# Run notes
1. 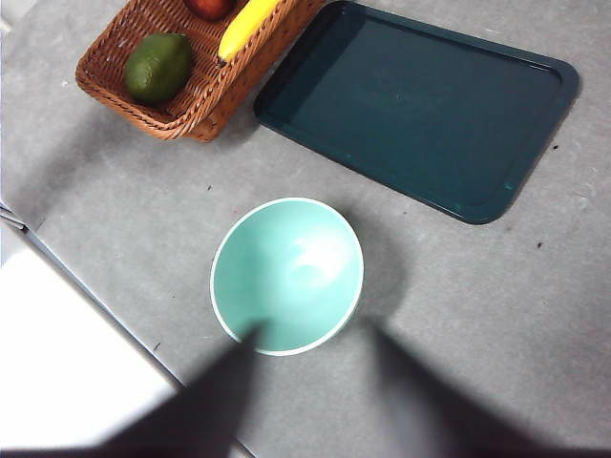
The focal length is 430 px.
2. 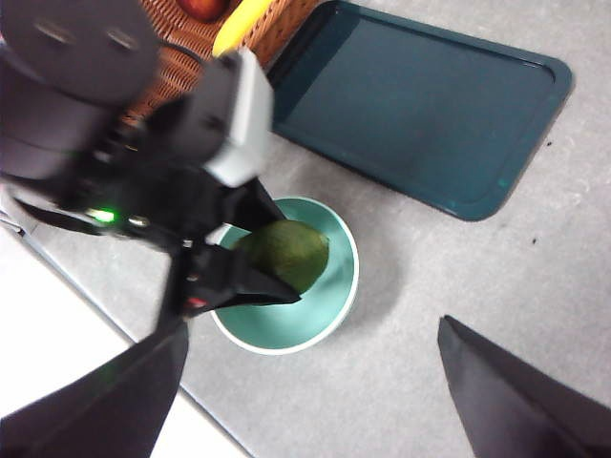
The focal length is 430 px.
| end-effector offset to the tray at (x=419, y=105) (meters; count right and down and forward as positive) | (0.10, -0.03, 0.30) |
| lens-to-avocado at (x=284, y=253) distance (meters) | 0.26 |
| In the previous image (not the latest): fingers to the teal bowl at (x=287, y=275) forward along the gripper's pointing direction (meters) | 0.23 |
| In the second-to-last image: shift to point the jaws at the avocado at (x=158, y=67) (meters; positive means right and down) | (-0.16, -0.06) |
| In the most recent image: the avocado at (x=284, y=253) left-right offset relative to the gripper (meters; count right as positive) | -0.02 |
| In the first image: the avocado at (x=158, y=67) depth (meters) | 0.46 |
